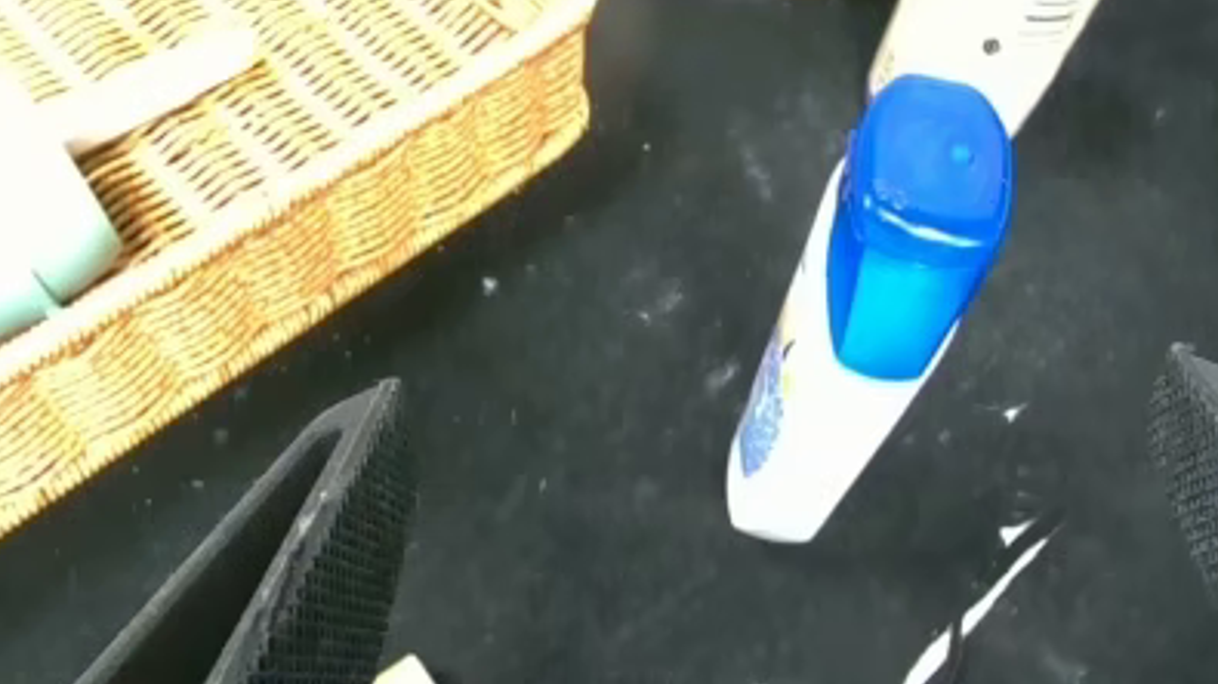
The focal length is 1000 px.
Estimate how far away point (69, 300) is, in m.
0.30
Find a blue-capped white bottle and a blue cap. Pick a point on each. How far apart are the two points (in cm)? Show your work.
Blue-capped white bottle: pixel (911, 226), depth ≈ 18.8 cm
Blue cap: pixel (929, 164), depth ≈ 19.4 cm
Offset in the image plane ≈ 1.4 cm
Depth offset = 19.4 - 18.8 = 0.6 cm
Distance = sqrt(offset in the image plane^2 + depth offset^2) = sqrt(1.4^2 + 0.6^2) = 1.5 cm
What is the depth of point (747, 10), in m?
0.42
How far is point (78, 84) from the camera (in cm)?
35.7
